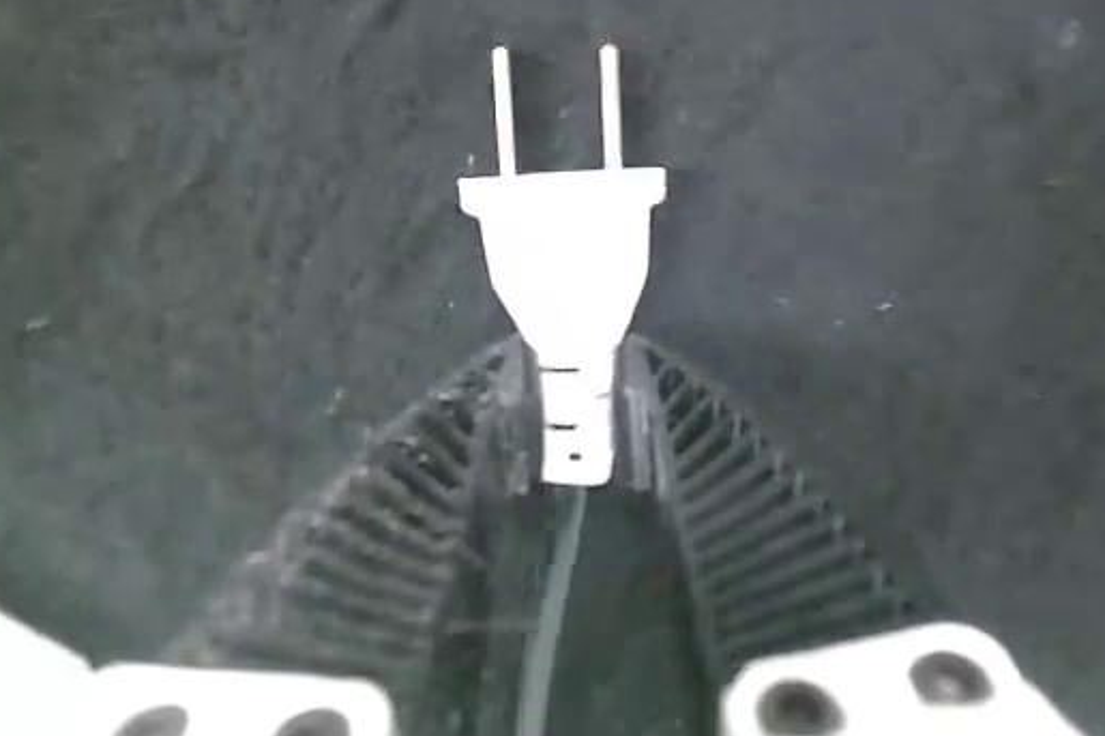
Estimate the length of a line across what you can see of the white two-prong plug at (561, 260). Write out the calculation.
Actual size ≈ 2.1 cm
Endpoints: (483, 245), (647, 277)
Apparent size = √((647 - 483)² + (277 - 245)²) = 167 px
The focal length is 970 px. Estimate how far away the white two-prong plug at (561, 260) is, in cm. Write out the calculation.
Depth = focal length × actual size / apparent size = 970 × 2.1 / 167 = 12.2 cm
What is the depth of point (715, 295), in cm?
12.8
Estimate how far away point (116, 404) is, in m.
0.120
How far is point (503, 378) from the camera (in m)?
0.114
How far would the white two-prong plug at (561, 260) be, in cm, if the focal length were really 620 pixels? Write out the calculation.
Depth = focal length × actual size / apparent size = 620 × 2.1 / 167 = 7.8 cm
